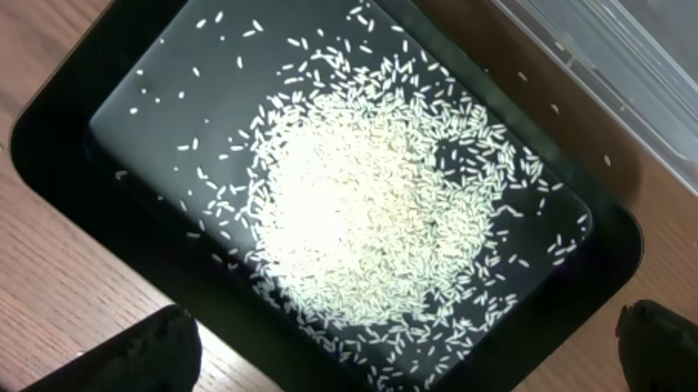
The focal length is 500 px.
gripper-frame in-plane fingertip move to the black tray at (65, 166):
left 18cm; down 5cm
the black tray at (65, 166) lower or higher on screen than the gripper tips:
higher
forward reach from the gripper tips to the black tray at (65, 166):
16cm
